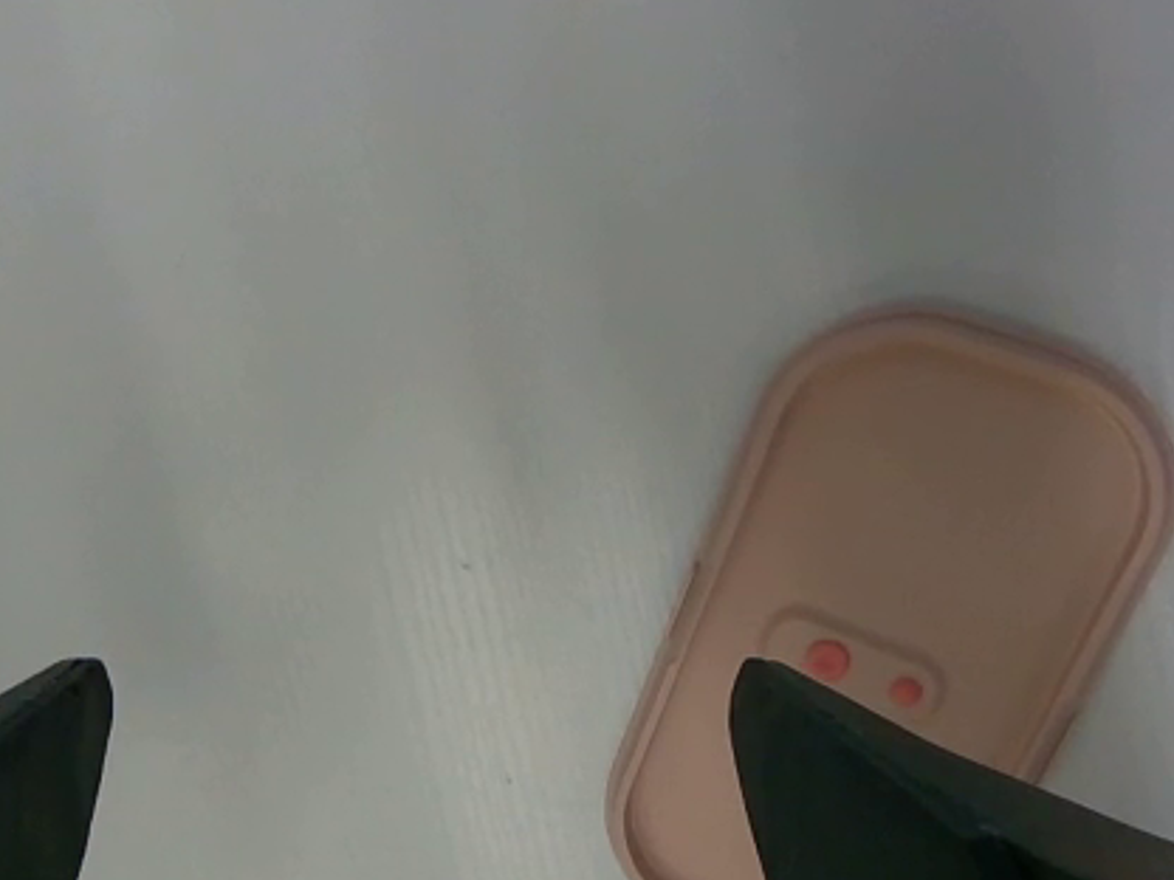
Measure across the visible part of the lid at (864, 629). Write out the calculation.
Real size ≈ 10.4 cm
Opposite edges: (697, 550), (1069, 727)
Size in pixels = √((1069 - 697)² + (727 - 550)²) = 412 px
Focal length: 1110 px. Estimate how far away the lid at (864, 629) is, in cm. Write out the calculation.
Depth = focal length × real size / size in pixels = 1110 × 10.4 / 412 = 28.0 cm
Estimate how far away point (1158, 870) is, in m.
0.077
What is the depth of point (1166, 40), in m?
0.250
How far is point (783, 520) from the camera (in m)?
0.299
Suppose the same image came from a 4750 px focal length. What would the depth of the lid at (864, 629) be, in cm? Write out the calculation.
Depth = focal length × real size / size in pixels = 4750 × 10.4 / 412 = 119.9 cm
